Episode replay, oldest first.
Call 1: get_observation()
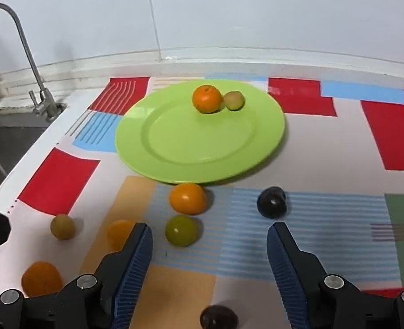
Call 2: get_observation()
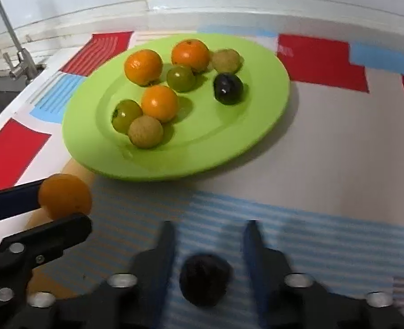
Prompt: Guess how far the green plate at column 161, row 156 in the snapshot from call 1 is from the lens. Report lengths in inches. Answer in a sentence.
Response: The green plate at column 161, row 156 in the snapshot from call 1 lies at roughly 12.7 inches from the camera.

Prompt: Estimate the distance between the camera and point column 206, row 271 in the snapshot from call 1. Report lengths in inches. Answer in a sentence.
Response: The picture puts point column 206, row 271 in the snapshot from call 1 at a depth of 8.7 inches.

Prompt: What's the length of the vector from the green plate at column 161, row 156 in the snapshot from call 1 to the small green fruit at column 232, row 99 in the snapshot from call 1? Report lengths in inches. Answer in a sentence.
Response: A straight line from the green plate at column 161, row 156 in the snapshot from call 1 to the small green fruit at column 232, row 99 in the snapshot from call 1 would be 4.9 inches long.

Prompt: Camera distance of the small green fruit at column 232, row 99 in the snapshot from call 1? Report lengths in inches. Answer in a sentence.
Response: The small green fruit at column 232, row 99 in the snapshot from call 1 sits 14.3 inches from the camera.

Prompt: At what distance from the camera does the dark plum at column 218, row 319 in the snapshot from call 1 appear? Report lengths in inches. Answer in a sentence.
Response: The estimated depth of the dark plum at column 218, row 319 in the snapshot from call 1 from the camera is 6.6 inches.

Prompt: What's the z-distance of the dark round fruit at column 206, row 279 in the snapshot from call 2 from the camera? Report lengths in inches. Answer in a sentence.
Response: Relative to the camera, the dark round fruit at column 206, row 279 in the snapshot from call 2 sits at a depth of 5.3 inches.

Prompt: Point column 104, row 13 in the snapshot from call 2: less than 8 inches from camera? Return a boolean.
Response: False

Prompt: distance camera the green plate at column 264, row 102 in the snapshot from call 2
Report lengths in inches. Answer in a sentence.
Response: From where the picture was taken, the green plate at column 264, row 102 in the snapshot from call 2 is about 8.5 inches away.

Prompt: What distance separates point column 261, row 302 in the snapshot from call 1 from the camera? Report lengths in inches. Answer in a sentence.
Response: Measured from the camera, point column 261, row 302 in the snapshot from call 1 is 7.6 inches away.

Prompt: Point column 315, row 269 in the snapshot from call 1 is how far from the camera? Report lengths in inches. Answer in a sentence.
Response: Along the camera's viewing axis, point column 315, row 269 in the snapshot from call 1 is 3.2 inches out.

